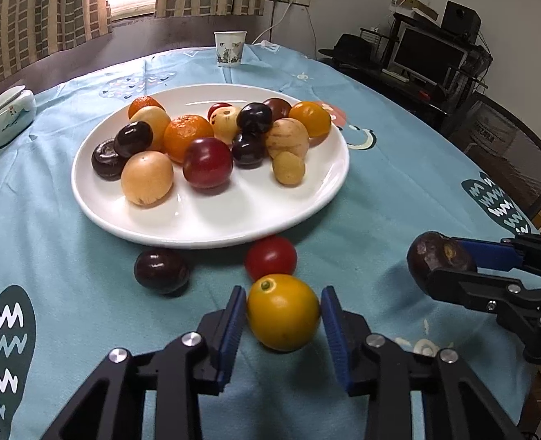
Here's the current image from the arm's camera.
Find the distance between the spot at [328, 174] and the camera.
About 20.7 centimeters.
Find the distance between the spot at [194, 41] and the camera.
About 90.0 centimeters.
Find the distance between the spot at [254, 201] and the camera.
About 19.5 centimeters.
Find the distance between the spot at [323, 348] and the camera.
About 12.7 centimeters.
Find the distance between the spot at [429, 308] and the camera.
About 14.9 centimeters.
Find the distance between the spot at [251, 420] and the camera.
About 9.6 centimeters.
